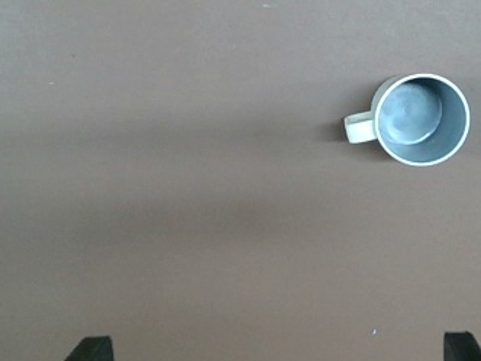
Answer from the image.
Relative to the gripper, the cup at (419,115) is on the right.
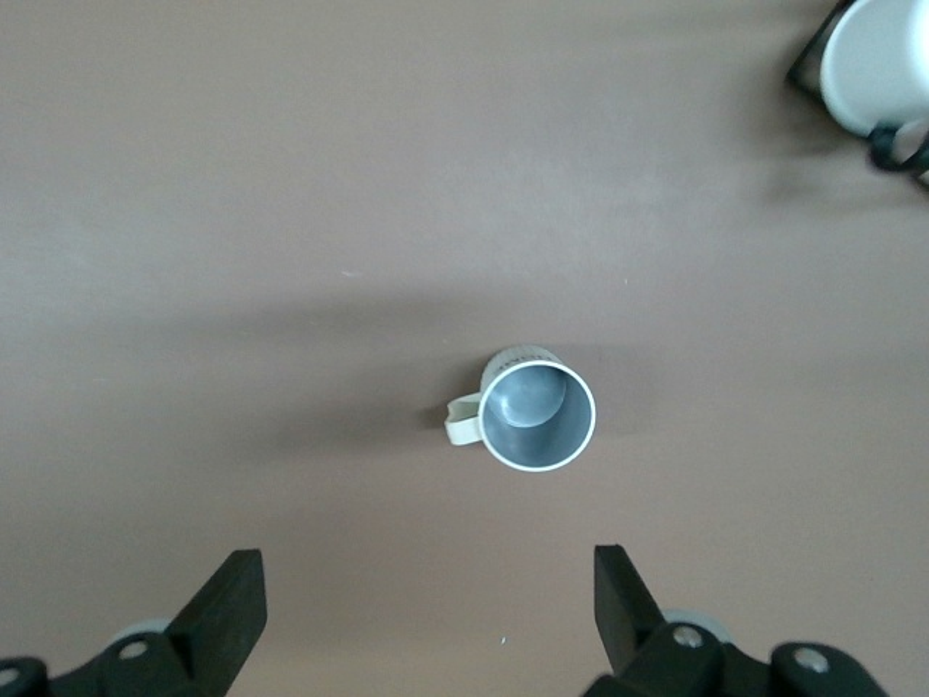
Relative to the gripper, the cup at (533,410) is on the right.
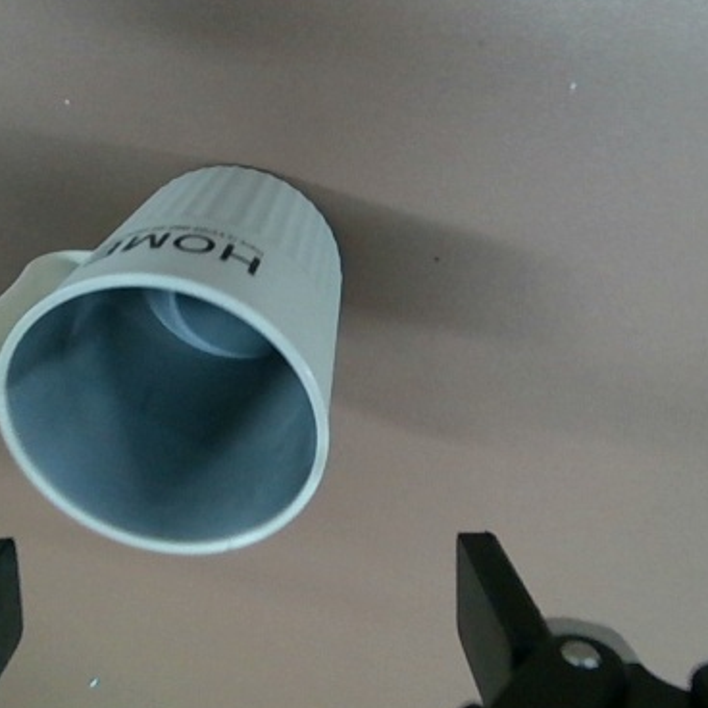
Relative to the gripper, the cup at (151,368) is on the left.
